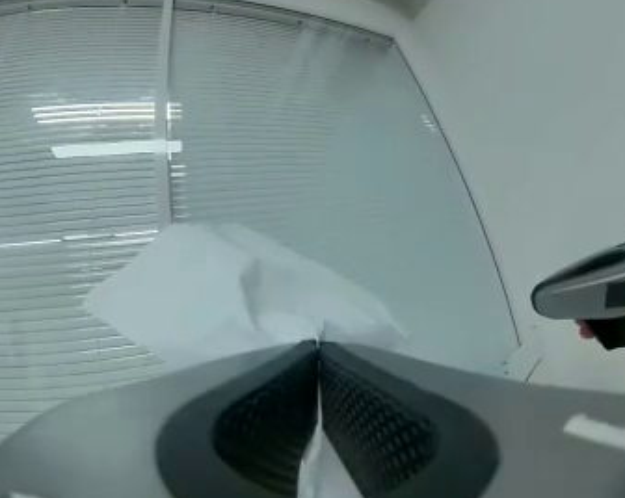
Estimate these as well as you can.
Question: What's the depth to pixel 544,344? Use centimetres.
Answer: 95.2 cm.

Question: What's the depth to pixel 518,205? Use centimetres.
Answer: 101.2 cm.

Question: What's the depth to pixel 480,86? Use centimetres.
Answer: 106.1 cm.

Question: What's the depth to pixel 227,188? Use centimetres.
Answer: 66.7 cm.

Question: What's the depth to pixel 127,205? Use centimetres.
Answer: 55.4 cm.

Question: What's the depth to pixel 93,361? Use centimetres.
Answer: 46.3 cm.

